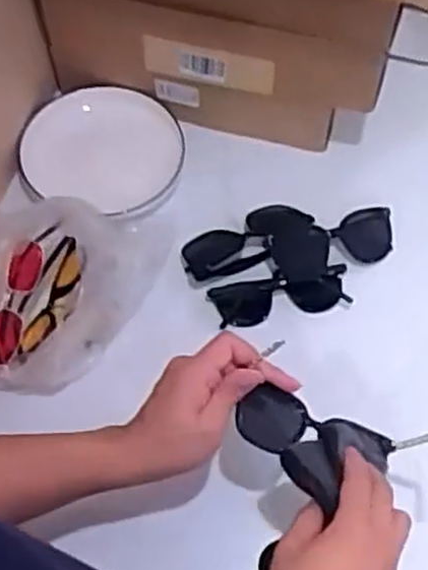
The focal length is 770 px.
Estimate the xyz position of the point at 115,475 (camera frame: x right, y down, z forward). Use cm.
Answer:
(-7.4, 14.4, 58.5)

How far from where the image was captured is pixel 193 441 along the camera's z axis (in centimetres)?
58.2

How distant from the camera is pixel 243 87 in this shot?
2.724ft

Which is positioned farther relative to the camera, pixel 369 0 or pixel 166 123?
pixel 166 123

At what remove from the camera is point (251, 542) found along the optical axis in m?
0.68

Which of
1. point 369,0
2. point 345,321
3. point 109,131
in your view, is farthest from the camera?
point 109,131

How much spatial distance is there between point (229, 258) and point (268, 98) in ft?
0.59

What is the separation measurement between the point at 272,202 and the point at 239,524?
0.34 meters

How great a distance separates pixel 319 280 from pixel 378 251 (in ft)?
0.24

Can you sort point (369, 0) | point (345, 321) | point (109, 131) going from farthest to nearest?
1. point (109, 131)
2. point (345, 321)
3. point (369, 0)

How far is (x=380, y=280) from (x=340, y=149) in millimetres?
175

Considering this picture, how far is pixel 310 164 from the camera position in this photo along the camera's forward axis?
873 millimetres

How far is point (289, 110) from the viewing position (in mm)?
838

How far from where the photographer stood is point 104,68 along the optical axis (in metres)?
0.86

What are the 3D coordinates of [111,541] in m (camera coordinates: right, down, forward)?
(-0.088, 0.221, 0.668)

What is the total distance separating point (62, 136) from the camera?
0.86 metres

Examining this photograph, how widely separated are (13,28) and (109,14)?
109 millimetres

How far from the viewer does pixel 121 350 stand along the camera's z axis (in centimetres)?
80.7

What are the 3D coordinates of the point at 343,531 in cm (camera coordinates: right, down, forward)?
(8.8, 16.8, 51.8)

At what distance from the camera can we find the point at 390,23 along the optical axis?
69.5cm

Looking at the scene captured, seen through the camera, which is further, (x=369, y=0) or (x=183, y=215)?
(x=183, y=215)

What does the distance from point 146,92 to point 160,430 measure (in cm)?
43.9
